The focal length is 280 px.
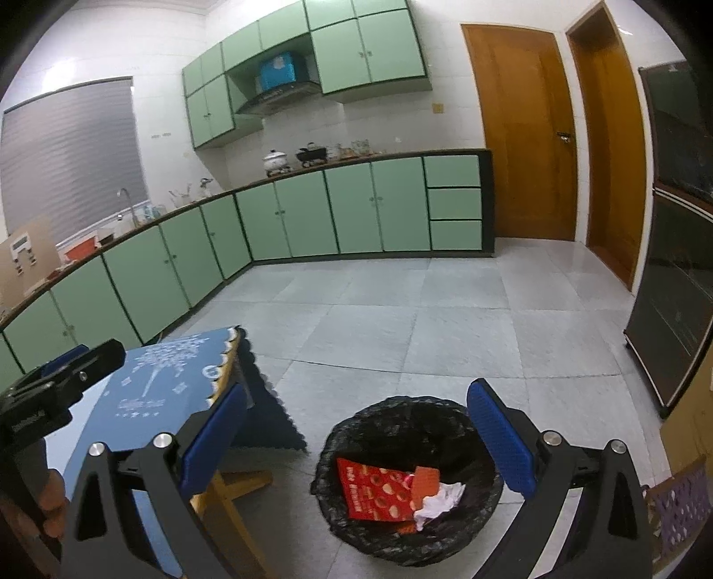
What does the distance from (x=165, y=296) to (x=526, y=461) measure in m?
2.09

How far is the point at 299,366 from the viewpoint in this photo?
1171 mm

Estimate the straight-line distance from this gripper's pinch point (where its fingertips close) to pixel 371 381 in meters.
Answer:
0.94

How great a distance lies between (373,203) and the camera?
74.46 inches

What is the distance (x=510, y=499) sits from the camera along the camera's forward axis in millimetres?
510

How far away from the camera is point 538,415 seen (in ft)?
2.34

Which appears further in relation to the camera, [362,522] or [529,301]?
[529,301]

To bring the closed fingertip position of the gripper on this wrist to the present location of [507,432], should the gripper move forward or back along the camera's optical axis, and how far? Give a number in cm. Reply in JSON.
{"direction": "back", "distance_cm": 4.9}

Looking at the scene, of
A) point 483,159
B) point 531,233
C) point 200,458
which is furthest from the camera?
point 531,233

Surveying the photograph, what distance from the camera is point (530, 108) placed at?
1.50 m

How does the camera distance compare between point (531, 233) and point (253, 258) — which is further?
point (253, 258)

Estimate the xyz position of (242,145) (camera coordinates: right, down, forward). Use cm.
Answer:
(-126.6, -174.2, 247.0)

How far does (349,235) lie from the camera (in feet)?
6.85

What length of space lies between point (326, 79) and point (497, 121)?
1413 mm

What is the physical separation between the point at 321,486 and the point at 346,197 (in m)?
1.89

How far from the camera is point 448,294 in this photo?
1500mm

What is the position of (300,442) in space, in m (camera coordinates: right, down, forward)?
(-0.176, 0.433, 0.763)

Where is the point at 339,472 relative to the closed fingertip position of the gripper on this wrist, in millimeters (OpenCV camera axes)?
(-34, 278, 311)

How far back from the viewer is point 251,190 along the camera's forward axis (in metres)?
2.14

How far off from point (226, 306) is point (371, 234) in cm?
121.6

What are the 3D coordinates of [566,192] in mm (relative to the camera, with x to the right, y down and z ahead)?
(1848, -985, 1746)

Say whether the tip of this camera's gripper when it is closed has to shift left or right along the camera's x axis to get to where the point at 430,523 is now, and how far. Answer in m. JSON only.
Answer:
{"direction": "right", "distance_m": 0.134}

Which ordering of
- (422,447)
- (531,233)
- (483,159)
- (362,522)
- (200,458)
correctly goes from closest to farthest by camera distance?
(200,458) → (362,522) → (422,447) → (483,159) → (531,233)

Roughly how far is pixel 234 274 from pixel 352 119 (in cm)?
178.8

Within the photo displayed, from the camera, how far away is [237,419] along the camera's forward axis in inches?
4.03

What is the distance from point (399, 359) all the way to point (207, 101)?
9.389ft

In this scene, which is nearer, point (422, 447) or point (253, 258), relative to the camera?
point (422, 447)
